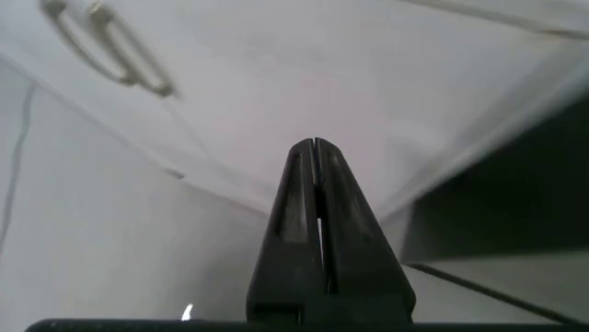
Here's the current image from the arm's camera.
Tell me how far into the scene the spot at (51, 128) sits, measured from the camera. I need it in inches. Roughly is fine.
=> 45 in
Let me check the distance from the spot at (98, 297) to the spot at (132, 254). I need it in inches. Roughly is fine.
=> 7 in
From the camera, how far is the spot at (104, 245), in inches? Roughly is fine.
=> 39 in
What is the distance between the camera and the spot at (98, 297), in inches? Roughly is fine.
=> 37 in
what depth is the spot at (20, 211) at
I need it in inches. Roughly is fine.
=> 41 in
From this vantage point, how far off is the spot at (61, 277), in inches? Roughly is fine.
=> 39 in
Distance from the spot at (104, 245) to the spot at (253, 241), in inches? Roughly is fine.
=> 20 in
Can you estimate how far the spot at (61, 277) is from the spot at (20, 211), in inches? Roughly is fine.
=> 11 in
